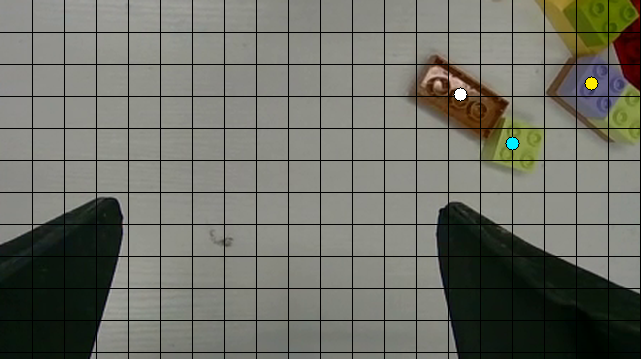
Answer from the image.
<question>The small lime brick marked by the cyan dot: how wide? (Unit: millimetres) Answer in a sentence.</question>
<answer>The small lime brick marked by the cyan dot is roughly 37 mm across.</answer>
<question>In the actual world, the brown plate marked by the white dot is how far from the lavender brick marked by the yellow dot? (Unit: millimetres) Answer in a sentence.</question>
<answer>Between the brown plate marked by the white dot and the lavender brick marked by the yellow dot, the distance is 84 mm.</answer>
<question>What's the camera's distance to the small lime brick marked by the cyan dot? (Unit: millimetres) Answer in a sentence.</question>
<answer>The range from the camera to the small lime brick marked by the cyan dot is 375 mm.</answer>
